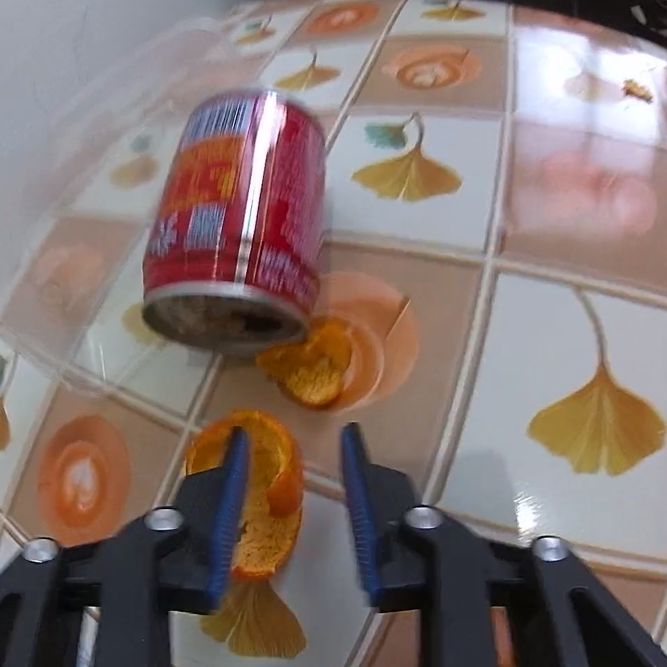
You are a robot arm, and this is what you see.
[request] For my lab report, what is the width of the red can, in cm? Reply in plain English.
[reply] 5.6 cm
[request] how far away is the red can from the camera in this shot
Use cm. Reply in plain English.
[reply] 12.0 cm from the camera.
